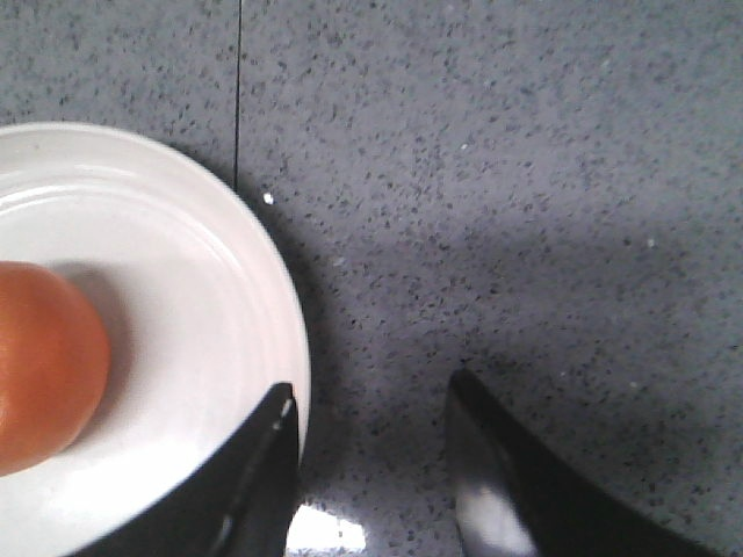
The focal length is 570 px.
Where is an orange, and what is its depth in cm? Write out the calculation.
Pixel: (55, 351)
Edges: (55, 274), (55, 453)
Apparent size = 453 - 274 = 179 px
Physical size ≈ 5.8 cm
Distance = focal length * physical size / apparent size = 570 * 5.8 / 179 = 18.5 cm
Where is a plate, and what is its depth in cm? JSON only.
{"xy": [181, 272], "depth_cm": 22.9}
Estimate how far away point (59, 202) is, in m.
0.235
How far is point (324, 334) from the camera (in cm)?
22.3
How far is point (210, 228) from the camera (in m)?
0.223
